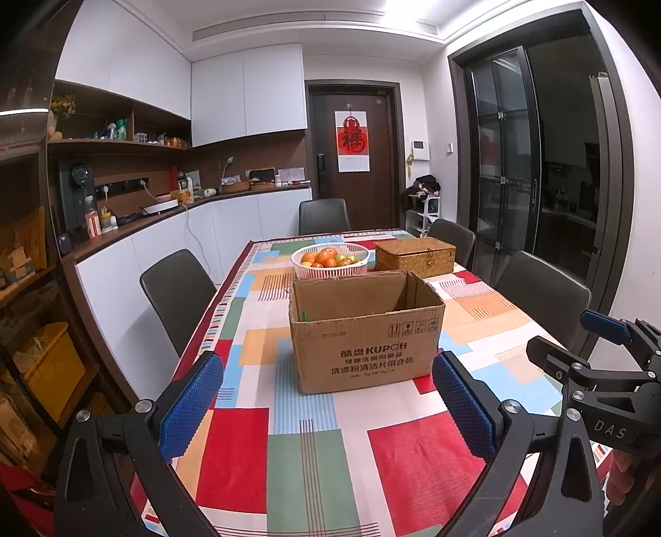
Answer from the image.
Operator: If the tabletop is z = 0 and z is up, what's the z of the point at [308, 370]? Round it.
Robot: 0.06 m
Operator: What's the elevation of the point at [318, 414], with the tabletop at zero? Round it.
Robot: 0.00 m
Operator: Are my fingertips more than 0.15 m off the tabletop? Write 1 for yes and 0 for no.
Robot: 1
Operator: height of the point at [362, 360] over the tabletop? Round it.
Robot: 0.07 m
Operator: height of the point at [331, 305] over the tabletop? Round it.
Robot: 0.09 m
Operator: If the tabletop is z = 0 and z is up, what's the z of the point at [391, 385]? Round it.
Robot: 0.00 m
